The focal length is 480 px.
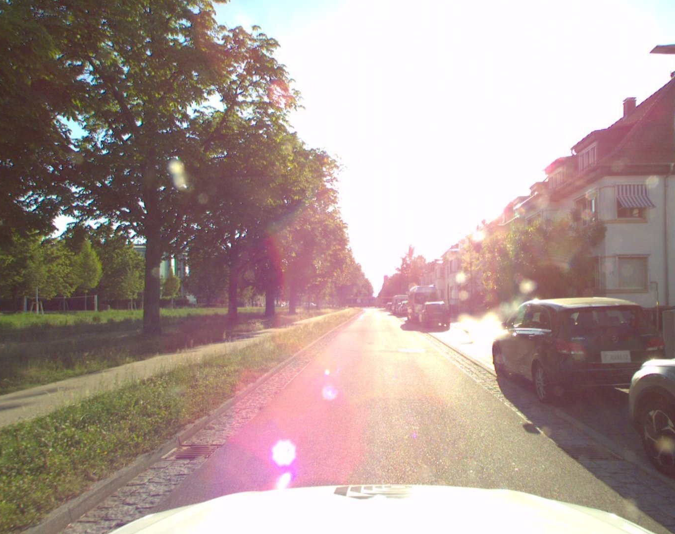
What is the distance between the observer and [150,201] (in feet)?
57.8

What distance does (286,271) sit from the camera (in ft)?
151

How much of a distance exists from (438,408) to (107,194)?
11006 mm

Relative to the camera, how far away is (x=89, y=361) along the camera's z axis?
10954 millimetres

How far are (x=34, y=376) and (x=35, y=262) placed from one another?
45.1 metres

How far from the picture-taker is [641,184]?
20221 mm

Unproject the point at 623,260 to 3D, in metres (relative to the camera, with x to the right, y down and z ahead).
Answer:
(12.53, -0.26, 20.31)

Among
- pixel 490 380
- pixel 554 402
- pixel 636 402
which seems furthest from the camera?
pixel 490 380

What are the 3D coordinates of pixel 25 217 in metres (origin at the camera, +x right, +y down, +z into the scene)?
(-6.80, -1.02, 11.11)

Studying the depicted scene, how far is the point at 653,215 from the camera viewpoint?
20181 mm

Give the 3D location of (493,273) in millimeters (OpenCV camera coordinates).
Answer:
(7766, 388, 23221)

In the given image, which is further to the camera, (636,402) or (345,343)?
(345,343)

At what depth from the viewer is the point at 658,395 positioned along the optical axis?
13.7 ft

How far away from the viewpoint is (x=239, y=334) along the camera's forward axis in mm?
21782

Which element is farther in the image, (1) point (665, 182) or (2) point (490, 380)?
(1) point (665, 182)

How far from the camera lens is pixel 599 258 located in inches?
815

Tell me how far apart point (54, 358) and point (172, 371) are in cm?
311

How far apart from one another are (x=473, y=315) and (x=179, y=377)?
29.7m

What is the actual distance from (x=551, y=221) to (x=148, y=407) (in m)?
20.2

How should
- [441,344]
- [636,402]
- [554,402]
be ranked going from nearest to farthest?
[636,402], [554,402], [441,344]

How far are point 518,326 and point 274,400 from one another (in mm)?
4509

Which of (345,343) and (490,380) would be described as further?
(345,343)

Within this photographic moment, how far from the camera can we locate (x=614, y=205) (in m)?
20.4
